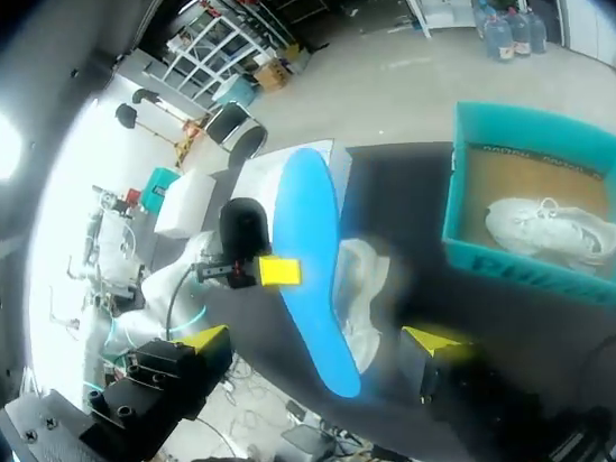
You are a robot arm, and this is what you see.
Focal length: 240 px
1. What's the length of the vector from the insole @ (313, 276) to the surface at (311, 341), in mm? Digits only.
77
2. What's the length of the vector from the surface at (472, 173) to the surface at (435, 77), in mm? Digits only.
1670
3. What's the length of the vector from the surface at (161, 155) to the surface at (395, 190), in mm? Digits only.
4502
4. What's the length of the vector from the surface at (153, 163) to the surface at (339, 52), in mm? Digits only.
3573
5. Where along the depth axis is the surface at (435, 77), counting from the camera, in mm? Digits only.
1431
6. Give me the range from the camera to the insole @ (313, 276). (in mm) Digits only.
193
